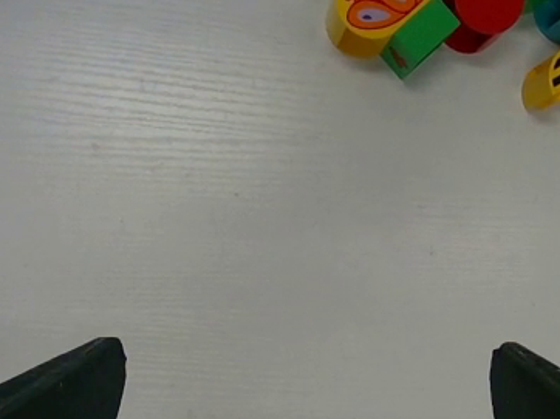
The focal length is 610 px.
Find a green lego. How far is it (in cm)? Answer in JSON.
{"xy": [426, 31], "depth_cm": 30.4}
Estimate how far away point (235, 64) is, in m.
0.32
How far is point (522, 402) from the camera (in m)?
0.12
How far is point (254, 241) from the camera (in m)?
0.33
